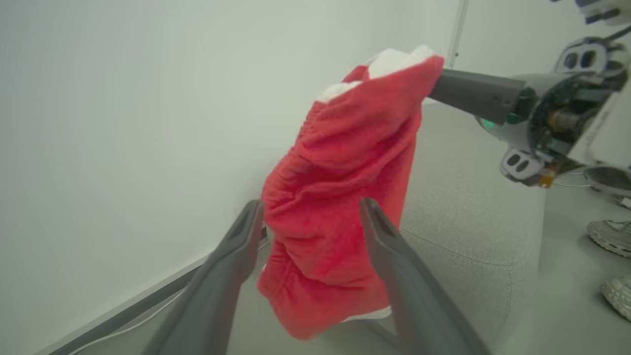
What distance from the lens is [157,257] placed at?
58.4cm

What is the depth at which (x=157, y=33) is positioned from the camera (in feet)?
1.39

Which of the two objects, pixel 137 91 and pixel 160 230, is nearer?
pixel 137 91

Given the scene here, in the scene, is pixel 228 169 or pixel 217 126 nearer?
pixel 217 126

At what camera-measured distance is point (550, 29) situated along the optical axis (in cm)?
96.6

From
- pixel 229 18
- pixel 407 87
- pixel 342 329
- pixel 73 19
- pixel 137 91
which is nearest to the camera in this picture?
pixel 407 87

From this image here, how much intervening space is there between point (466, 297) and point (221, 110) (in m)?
0.59

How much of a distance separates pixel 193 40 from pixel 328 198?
0.51 meters

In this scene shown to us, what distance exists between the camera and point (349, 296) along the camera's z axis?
133 millimetres

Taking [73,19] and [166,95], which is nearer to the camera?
[73,19]

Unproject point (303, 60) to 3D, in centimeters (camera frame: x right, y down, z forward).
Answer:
(-3.1, -31.8, 69.6)

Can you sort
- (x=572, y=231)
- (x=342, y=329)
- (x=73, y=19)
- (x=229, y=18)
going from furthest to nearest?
(x=572, y=231) → (x=342, y=329) → (x=229, y=18) → (x=73, y=19)

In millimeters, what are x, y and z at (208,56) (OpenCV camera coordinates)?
(-222, -240, 503)

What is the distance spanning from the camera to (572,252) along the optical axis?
2.477 ft

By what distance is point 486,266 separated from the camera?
33.5cm

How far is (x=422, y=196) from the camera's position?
43.4 centimetres

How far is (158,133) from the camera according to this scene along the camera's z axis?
0.49 m

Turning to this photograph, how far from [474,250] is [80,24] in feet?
2.23

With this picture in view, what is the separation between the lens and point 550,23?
951mm

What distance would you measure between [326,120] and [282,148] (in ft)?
2.18

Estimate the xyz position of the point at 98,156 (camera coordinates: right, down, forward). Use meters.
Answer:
(-0.390, -0.026, 0.425)

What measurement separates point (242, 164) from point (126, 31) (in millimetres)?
375

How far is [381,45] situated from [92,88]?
3.005ft
